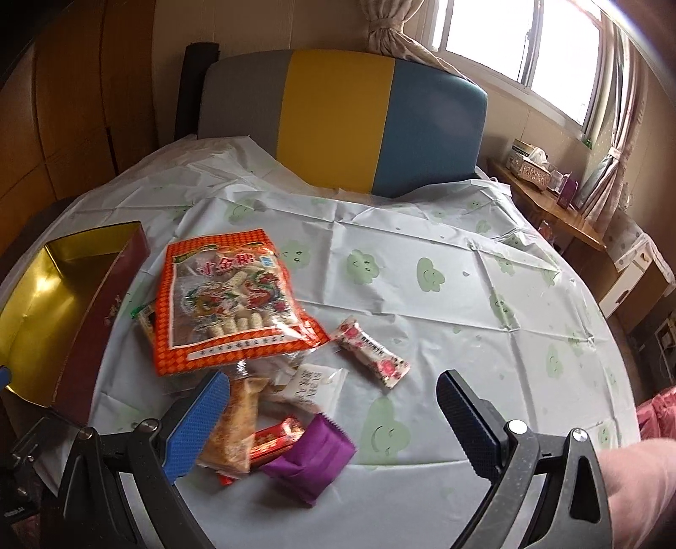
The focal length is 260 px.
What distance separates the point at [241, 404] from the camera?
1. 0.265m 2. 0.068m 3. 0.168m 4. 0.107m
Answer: 3.
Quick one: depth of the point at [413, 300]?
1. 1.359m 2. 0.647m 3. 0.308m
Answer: 3.
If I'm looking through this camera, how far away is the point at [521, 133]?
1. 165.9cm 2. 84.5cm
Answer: 2.
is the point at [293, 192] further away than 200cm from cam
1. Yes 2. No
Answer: 2.
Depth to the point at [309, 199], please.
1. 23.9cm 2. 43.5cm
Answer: 2.
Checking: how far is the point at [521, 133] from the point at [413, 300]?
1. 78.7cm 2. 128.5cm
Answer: 2.
